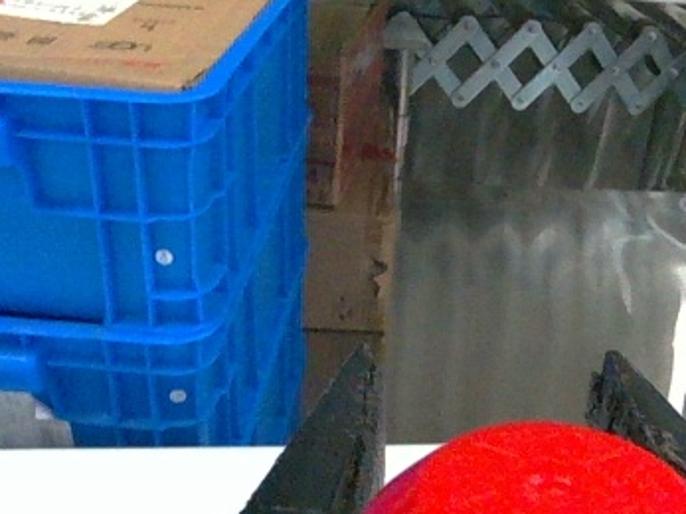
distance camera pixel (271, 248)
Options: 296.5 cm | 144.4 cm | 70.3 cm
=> 70.3 cm
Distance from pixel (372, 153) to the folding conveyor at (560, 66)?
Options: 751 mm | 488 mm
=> 488 mm
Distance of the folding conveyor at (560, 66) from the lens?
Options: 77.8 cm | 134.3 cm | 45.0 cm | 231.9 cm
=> 134.3 cm
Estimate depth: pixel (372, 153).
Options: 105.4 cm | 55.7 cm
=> 105.4 cm
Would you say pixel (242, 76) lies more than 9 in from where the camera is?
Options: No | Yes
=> Yes
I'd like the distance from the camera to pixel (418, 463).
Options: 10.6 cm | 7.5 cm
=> 7.5 cm
